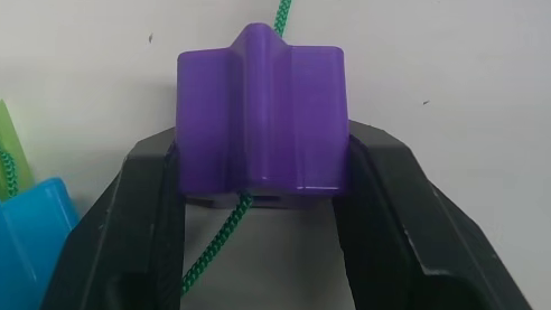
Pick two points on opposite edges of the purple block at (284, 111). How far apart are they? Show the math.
Real size ≈ 3.3 cm
Opposite edges: (176, 111), (346, 111)
Size in pixels = 346 - 176 = 170 px
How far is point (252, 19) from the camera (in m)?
0.115
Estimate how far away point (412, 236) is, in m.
0.061
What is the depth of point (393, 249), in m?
0.062
